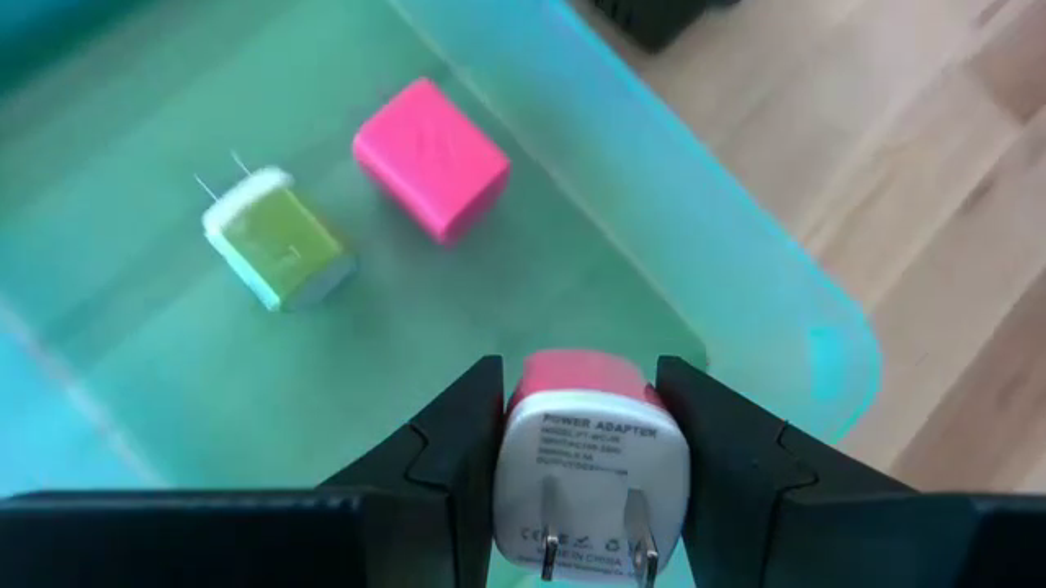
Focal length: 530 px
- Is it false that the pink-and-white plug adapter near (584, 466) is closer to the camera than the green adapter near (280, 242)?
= no
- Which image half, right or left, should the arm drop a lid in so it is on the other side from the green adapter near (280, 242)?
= right
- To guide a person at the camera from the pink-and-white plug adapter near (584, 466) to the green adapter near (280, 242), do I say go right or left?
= left
